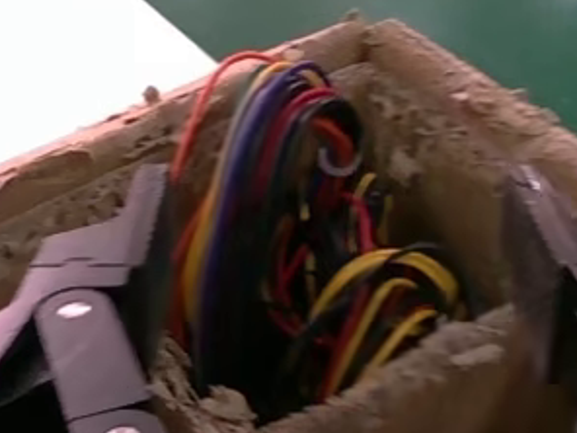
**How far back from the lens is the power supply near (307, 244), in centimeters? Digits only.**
22.8

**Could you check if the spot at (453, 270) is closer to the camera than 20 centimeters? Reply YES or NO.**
NO.

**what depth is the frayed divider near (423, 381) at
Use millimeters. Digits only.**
190

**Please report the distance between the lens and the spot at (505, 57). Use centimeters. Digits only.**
172.9

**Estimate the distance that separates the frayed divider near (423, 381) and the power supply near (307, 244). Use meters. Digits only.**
0.054

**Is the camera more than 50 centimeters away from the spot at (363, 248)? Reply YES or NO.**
NO.

